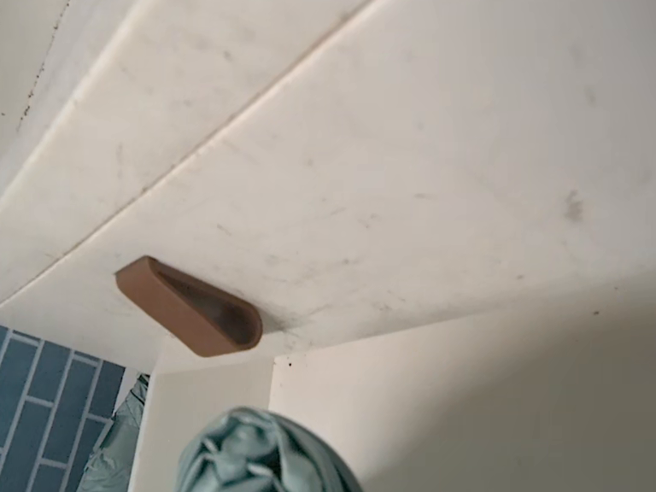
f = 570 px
Estimate depth: the mint-green folded umbrella at (254, 483). I need it in inches.
Answer:
~3.4 inches
Could you estimate how far the spot at pixel (9, 453) is from the camera? I need it in inches.
Answer:
~25.5 inches
How much distance separates the camera from the spot at pixel (254, 39)? I need it in inches.
Answer:
~2.9 inches
